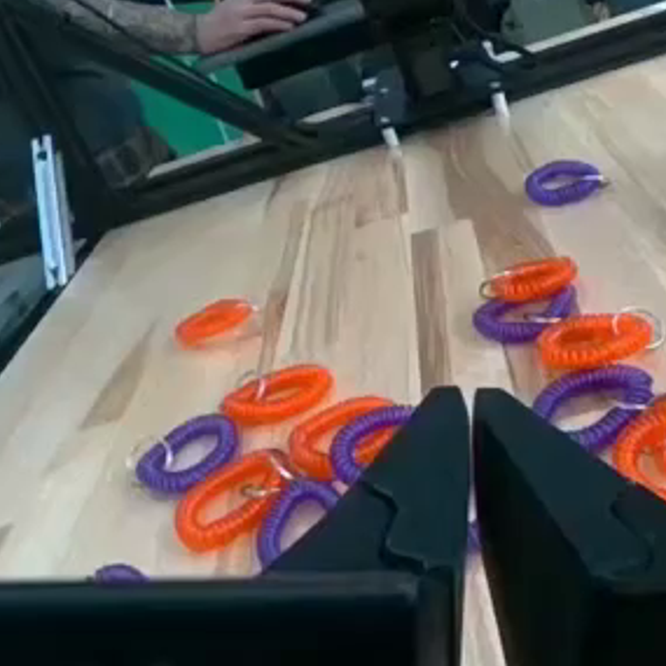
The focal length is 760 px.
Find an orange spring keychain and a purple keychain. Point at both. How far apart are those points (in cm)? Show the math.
Orange spring keychain: pixel (286, 391), depth ≈ 41.2 cm
Purple keychain: pixel (576, 176), depth ≈ 53.2 cm
Difference in the image plane ≈ 22.9 cm
Depth difference = 53.2 − 41.2 = 12.0 cm
Straight-line distance = √(difference in the image plane² + depth difference²) = √(22.9² + 12.0²) = 25.9 cm
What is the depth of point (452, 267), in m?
0.47
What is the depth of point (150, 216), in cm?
77.3
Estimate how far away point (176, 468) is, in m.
0.38
